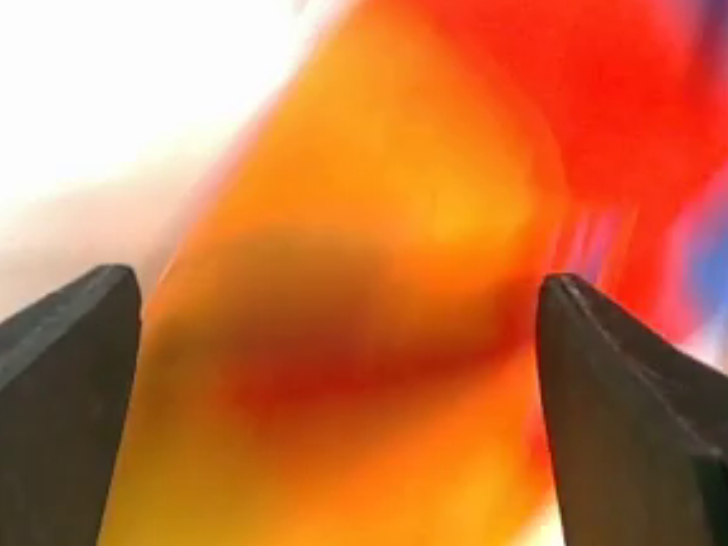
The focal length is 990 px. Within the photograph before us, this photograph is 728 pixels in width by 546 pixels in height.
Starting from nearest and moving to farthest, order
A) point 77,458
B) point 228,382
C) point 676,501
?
point 676,501, point 77,458, point 228,382

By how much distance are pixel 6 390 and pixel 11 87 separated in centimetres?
9.3

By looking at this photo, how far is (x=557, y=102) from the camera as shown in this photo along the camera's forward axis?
18.4 centimetres

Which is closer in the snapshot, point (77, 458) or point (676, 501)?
point (676, 501)

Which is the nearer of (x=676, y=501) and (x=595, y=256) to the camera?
(x=676, y=501)

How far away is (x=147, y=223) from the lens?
0.623 ft

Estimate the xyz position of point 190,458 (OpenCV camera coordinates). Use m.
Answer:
(-0.030, 0.032, 0.175)

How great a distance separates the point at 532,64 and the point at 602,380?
89 mm

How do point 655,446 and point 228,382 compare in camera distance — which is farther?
point 228,382

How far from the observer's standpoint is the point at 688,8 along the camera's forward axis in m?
0.190

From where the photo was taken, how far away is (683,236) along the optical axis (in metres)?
0.200

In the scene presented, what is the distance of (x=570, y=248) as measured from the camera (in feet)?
0.620

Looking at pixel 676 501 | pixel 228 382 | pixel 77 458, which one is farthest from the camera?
pixel 228 382

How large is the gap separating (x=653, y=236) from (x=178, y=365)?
9.6 centimetres

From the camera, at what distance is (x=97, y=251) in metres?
0.186

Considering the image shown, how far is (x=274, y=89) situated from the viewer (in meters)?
0.194

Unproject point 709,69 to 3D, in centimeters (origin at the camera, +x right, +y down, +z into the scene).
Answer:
(6.8, -4.0, 19.1)

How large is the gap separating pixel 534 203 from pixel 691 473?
0.349ft

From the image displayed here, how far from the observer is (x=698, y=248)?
20.3 cm

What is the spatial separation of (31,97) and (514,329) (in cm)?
9.9

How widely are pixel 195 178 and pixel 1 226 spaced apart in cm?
3.7

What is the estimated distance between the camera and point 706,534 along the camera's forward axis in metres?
0.079

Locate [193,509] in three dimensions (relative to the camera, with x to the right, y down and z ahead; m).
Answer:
(-0.030, 0.041, 0.176)
